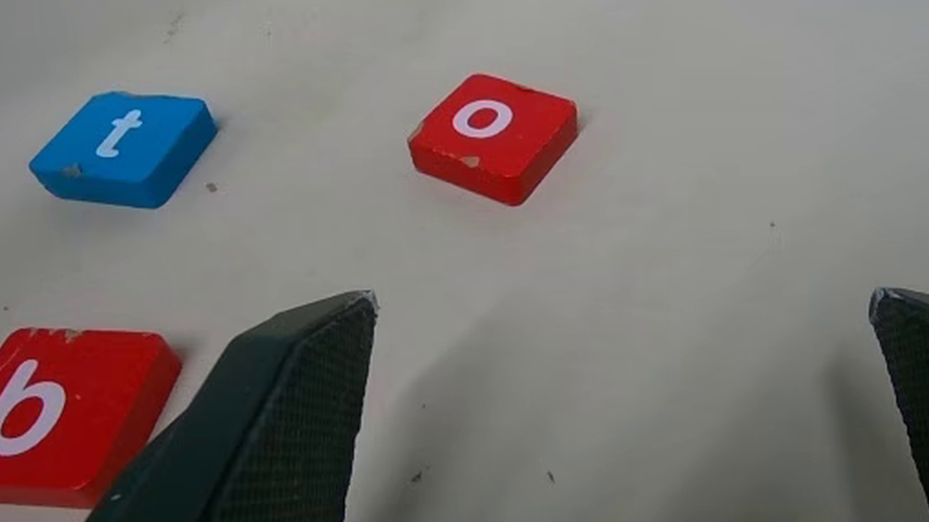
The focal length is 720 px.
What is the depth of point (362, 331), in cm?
9.2
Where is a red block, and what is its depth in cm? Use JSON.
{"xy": [72, 400], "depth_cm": 11.9}
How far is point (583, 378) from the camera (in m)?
0.123
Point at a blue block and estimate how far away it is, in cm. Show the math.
Position in the image: (128, 148)
Opposite edges: (50, 141), (197, 155)
Size in pixels = sqrt((197 - 50)^2 + (155 - 141)^2) = 148 px
Actual size: about 3.4 cm
Depth = focal length * actual size / size in pixels = 720 * 3.4 / 148 = 16.5 cm
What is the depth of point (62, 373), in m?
0.122
